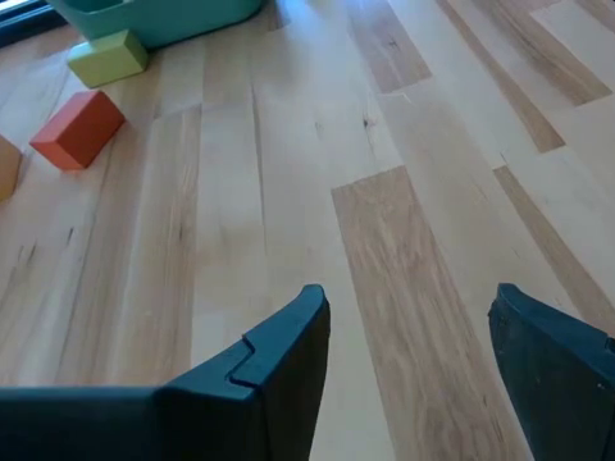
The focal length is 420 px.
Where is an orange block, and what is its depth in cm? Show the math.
Location: (77, 132)
Edges: (52, 161), (109, 99)
Span in pixels = sqrt((109 - 52)**2 + (161 - 99)**2) = 84 px
Physical span ~ 6.7 cm
Distance = focal length * physical span / span in pixels = 420 * 6.7 / 84 = 33.5 cm
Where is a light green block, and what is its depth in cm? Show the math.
Location: (105, 59)
Edges: (74, 70), (143, 47)
Span in pixels = sqrt((143 - 74)**2 + (70 - 47)**2) = 73 px
Physical span ~ 6.8 cm
Distance = focal length * physical span / span in pixels = 420 * 6.8 / 73 = 39.1 cm
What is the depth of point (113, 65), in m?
0.392
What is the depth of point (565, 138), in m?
0.235
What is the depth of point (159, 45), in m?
0.417
